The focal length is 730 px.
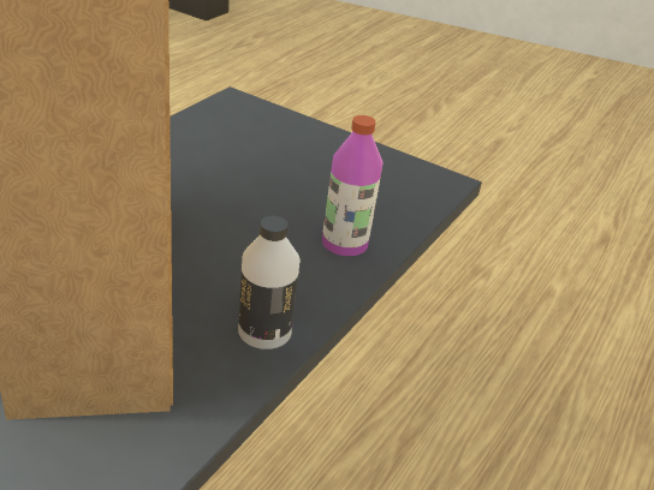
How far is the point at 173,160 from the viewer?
1.189 m

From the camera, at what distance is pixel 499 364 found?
2.076m

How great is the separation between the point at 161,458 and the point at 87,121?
0.353 metres

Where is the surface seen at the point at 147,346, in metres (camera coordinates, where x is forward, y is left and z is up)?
(0.714, 0.177, -0.100)

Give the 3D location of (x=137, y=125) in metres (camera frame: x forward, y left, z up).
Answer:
(0.570, 0.150, 0.095)

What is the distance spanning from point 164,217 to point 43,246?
10.8 centimetres

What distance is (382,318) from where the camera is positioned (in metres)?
2.169

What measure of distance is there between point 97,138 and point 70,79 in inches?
2.09

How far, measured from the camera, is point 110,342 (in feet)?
2.305

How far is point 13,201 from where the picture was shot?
1.933ft

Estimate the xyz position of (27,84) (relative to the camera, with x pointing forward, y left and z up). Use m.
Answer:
(0.533, 0.224, 0.120)

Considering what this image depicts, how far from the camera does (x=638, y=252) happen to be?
260.1 cm

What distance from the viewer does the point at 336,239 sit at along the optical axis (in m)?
1.021

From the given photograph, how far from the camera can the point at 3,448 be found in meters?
0.712

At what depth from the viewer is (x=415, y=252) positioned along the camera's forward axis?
42.06 inches

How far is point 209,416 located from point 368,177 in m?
0.372
